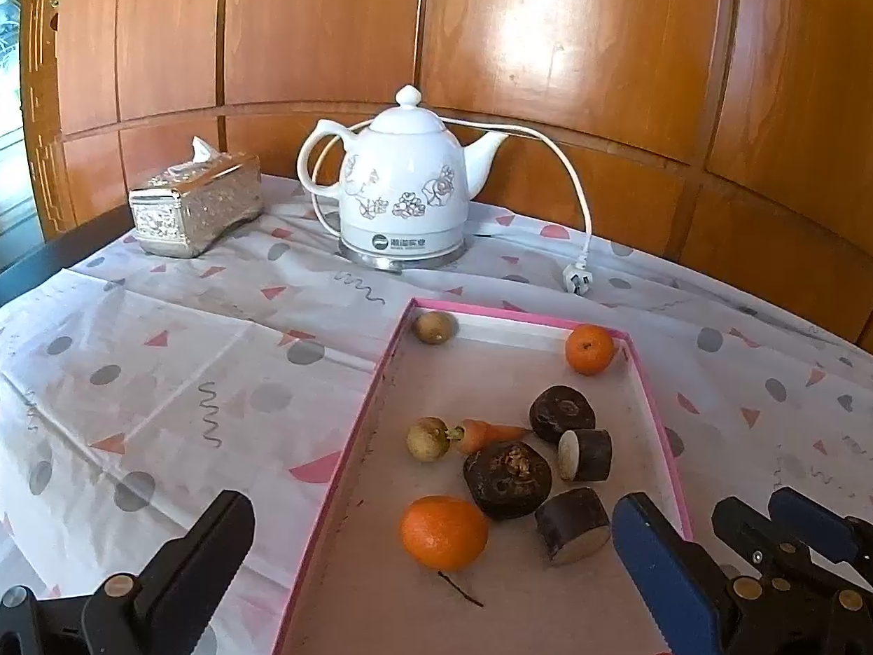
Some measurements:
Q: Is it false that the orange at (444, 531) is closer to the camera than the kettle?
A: no
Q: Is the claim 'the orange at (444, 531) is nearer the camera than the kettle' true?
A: yes
